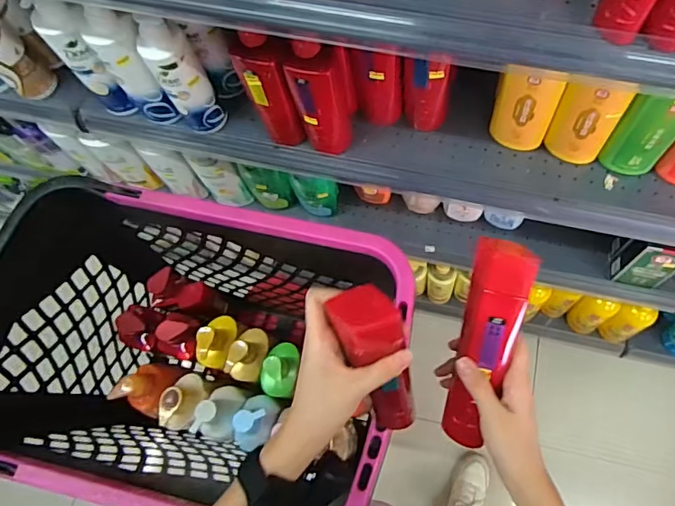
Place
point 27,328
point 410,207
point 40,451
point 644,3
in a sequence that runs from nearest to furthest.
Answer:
point 644,3 < point 40,451 < point 27,328 < point 410,207

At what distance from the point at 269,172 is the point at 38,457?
24.59 inches

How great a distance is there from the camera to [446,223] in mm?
1111

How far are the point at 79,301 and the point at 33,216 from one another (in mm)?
178

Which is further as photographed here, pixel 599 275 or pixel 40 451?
pixel 599 275

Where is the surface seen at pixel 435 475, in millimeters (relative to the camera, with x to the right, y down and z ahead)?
(279, 611, 1347)

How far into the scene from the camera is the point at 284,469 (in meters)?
0.402

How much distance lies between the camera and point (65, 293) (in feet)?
2.754

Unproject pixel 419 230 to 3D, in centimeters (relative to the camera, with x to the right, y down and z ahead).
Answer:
(19.6, -5.2, 112.0)

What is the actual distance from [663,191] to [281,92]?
60.7cm

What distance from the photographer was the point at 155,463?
72.5cm

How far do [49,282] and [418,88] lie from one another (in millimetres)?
625

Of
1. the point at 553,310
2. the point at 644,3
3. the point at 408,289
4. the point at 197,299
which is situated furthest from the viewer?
the point at 553,310

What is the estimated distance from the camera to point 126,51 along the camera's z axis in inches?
28.82

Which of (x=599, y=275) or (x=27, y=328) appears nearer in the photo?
(x=27, y=328)

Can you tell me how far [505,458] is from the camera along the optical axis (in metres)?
0.401

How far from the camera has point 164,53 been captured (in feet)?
2.335

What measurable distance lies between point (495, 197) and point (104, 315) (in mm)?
709

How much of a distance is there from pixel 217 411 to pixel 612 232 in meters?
0.728

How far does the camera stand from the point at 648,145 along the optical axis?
0.655 metres

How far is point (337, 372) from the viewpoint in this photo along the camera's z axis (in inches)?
15.52

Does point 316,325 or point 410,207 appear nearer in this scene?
point 316,325

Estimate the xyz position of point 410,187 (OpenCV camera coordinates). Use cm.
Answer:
(13.5, -11.7, 86.4)
